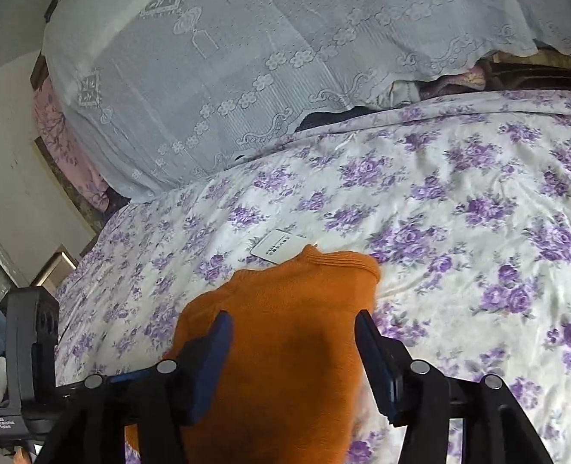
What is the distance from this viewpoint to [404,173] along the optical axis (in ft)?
1.043

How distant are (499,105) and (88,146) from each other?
1268mm

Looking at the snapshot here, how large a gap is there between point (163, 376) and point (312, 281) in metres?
0.135

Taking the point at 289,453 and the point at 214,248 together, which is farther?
the point at 214,248

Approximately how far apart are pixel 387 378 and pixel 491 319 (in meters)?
0.124

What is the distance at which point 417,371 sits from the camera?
0.225 ft

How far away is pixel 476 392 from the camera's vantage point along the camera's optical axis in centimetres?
5.6

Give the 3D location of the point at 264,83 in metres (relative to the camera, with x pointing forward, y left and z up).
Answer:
(0.560, 0.051, 0.356)

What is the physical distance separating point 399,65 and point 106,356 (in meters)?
0.705

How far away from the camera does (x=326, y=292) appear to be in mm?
179

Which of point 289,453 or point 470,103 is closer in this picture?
point 289,453

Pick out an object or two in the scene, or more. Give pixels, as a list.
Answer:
- plain pale wall (1, 137)

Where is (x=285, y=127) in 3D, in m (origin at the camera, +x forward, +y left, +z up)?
(0.623, 0.001, 0.259)

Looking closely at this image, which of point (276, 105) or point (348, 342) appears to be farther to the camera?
point (276, 105)

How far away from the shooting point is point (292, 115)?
1.965 feet

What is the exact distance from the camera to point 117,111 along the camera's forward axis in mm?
682

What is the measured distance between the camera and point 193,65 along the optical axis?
55.9cm

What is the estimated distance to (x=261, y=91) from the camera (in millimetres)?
576
